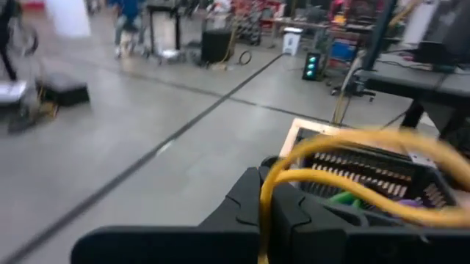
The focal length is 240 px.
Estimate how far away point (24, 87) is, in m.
2.394
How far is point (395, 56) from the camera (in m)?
1.139
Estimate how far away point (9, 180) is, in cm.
154.3
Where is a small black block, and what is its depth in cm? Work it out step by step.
Location: (64, 90)
Edge pixels: (37, 89), (87, 89)
Size in pixels = 87 - 37 = 50 px
Physical size: about 50.5 cm
Depth = focal length * physical size / size in pixels = 240 * 50.5 / 50 = 242.4 cm
